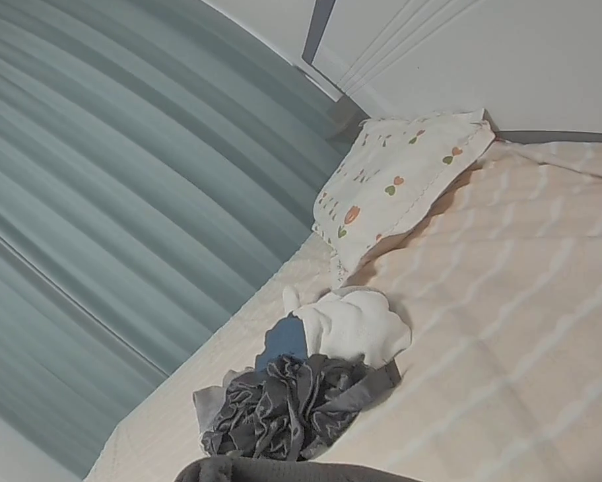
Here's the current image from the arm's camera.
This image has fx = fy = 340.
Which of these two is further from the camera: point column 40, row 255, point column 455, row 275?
Point column 40, row 255
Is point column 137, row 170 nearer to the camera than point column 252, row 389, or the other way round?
Point column 252, row 389
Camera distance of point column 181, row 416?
Around 0.9 m
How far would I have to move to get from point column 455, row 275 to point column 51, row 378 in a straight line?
Around 2.5 m
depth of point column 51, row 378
Around 1.8 m
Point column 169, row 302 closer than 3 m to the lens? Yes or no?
Yes
